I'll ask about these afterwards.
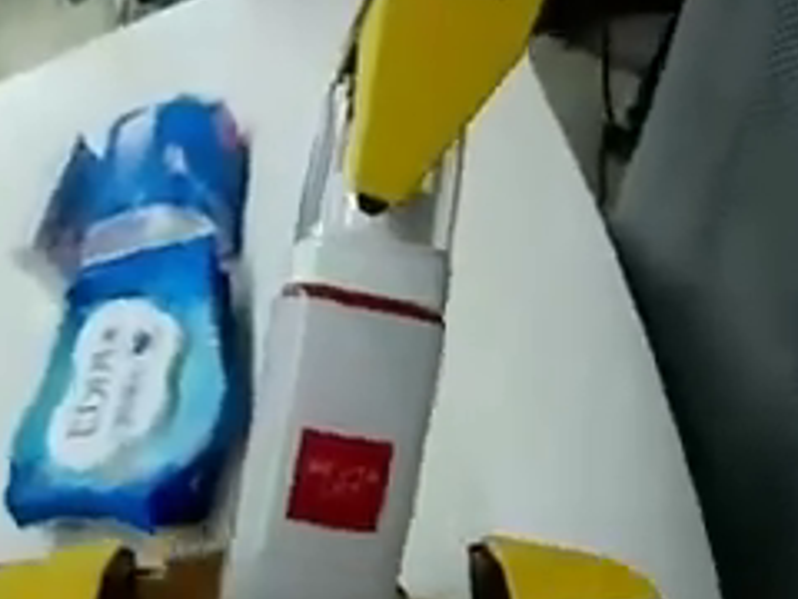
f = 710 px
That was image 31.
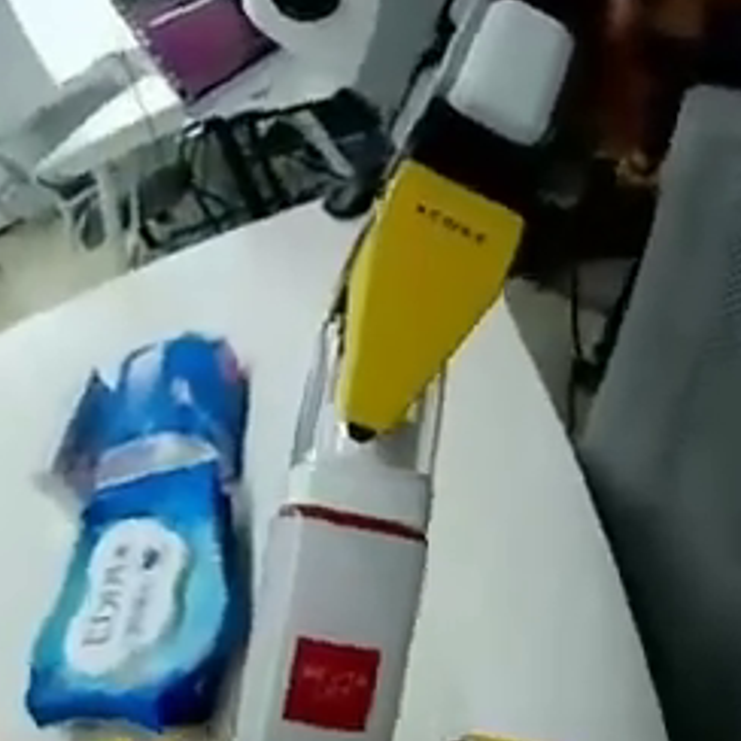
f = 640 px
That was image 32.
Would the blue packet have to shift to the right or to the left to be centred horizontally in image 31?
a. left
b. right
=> b
